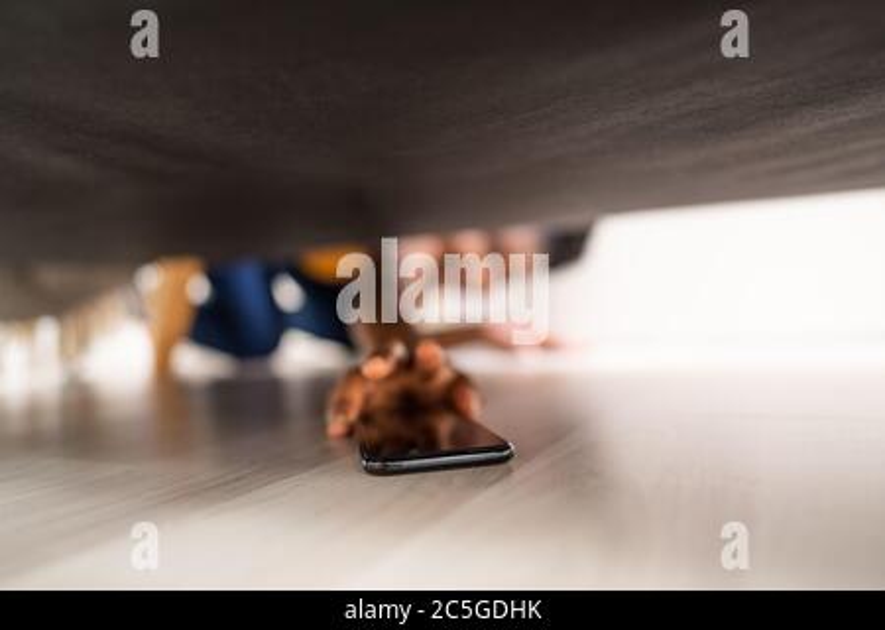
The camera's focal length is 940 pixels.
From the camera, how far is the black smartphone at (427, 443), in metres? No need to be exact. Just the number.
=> 0.46
